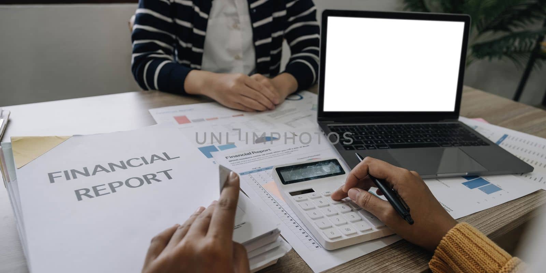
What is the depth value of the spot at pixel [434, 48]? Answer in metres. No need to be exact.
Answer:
Estimated at 0.81 m.
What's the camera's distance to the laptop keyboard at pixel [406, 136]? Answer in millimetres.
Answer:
Around 745 mm.
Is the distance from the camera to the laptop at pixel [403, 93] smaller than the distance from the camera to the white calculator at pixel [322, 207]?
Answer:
No.
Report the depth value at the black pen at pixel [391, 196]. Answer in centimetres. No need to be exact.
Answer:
Depth: 51 cm.
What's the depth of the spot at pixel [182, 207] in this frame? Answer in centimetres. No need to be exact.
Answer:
Looks like 50 cm.
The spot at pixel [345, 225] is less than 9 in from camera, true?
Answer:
No.
